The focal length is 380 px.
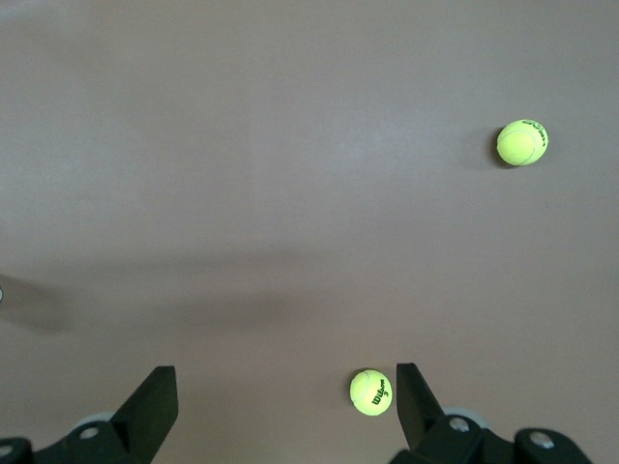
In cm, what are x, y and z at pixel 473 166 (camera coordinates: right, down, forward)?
(25.5, -10.5, 58.8)

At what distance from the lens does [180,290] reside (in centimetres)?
62.7

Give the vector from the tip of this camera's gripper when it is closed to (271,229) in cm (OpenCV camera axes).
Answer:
(-5.5, -6.6, 44.6)

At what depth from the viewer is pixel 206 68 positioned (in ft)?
1.907

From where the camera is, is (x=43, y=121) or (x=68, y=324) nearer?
(x=43, y=121)

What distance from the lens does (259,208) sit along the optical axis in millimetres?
606

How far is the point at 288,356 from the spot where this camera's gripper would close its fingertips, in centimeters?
49.5

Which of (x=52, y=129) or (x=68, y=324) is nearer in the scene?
(x=52, y=129)

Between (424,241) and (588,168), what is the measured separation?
0.278 m

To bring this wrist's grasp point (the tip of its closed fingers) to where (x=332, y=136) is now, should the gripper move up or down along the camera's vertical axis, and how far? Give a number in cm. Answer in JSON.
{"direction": "up", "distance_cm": 21.2}

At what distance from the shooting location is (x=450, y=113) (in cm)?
57.9

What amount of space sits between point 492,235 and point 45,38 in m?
0.774

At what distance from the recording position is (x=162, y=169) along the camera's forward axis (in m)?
0.603

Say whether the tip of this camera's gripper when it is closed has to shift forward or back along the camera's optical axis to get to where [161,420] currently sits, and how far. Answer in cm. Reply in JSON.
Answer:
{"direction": "back", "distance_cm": 2.7}

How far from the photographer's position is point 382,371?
63.3cm

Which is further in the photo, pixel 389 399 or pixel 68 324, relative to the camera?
pixel 68 324

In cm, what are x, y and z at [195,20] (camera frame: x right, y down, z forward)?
(-17.9, -32.9, 57.3)

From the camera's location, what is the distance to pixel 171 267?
2.042 ft

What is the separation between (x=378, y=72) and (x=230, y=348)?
50.9 centimetres

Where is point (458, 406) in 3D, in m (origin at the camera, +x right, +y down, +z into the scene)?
(0.252, 0.297, 0.638)

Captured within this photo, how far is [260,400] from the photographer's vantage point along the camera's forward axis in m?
0.646

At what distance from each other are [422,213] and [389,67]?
23.2 cm

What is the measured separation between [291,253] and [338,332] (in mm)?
154

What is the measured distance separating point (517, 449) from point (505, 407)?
652mm

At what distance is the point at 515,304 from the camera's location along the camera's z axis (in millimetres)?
613
